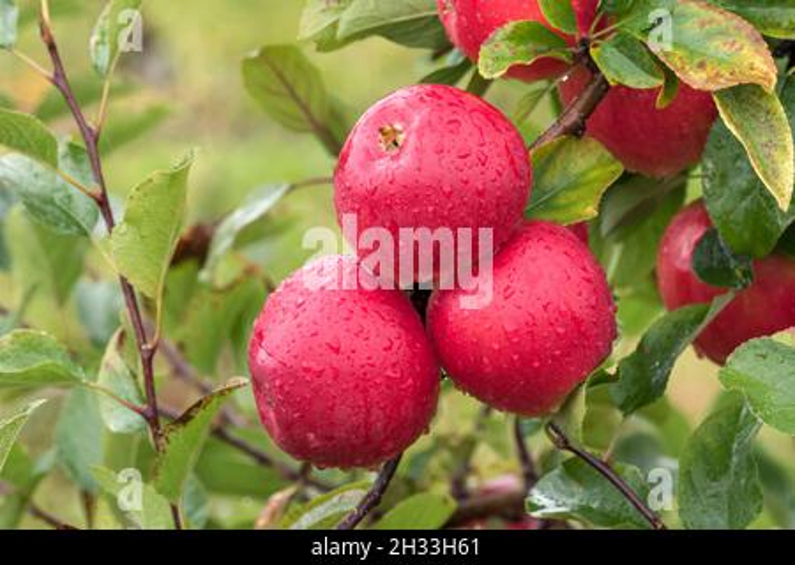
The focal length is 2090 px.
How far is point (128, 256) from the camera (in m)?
0.867
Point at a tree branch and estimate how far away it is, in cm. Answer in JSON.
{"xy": [110, 225], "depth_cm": 90.8}
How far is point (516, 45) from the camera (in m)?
0.793
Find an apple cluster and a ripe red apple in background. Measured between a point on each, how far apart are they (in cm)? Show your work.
Apple cluster: pixel (373, 325), depth ≈ 77.4 cm
Ripe red apple in background: pixel (341, 369), depth ≈ 77.1 cm
Offset in the image plane ≈ 2.0 cm
Depth offset = 77.4 - 77.1 = 0.3 cm
Total distance = sqrt(offset in the image plane^2 + depth offset^2) = sqrt(2.0^2 + 0.3^2) = 2.0 cm
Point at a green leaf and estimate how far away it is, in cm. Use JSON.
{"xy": [152, 228], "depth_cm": 86.2}
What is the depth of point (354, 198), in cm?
77.6
